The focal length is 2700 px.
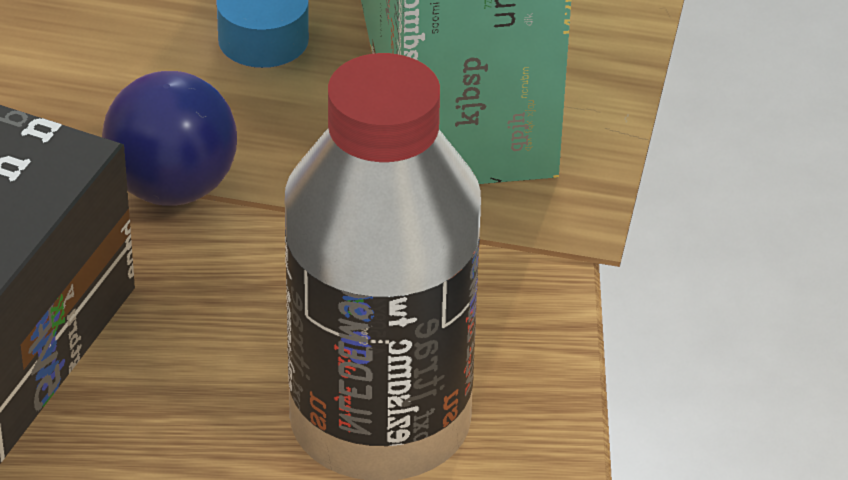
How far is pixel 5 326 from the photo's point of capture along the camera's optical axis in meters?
0.762

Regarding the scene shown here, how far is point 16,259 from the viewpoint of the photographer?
762 millimetres

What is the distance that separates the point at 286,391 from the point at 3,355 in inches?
3.58

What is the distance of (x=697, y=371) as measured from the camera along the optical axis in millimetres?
1871

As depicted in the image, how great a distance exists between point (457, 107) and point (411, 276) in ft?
0.436

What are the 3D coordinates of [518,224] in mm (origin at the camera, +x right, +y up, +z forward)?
(30, 5, 864)

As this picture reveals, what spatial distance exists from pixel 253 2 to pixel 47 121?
13.2 cm

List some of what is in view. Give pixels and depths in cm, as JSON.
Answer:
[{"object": "cap", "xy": [262, 31], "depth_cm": 90.7}, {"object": "bottle", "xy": [381, 278], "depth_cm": 73.0}]

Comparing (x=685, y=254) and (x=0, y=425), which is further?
(x=685, y=254)

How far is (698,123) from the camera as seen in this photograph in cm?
206.4

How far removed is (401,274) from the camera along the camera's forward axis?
0.729 meters

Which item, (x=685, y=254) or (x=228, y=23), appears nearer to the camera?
(x=228, y=23)

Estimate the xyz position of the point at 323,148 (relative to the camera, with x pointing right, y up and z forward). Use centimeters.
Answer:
(-2.7, 2.5, 73.1)

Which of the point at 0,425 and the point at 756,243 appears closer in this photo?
the point at 0,425

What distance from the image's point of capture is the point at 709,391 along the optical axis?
185.7cm

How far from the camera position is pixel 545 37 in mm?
838

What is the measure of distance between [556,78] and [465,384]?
0.120 metres

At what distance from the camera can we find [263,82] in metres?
0.913
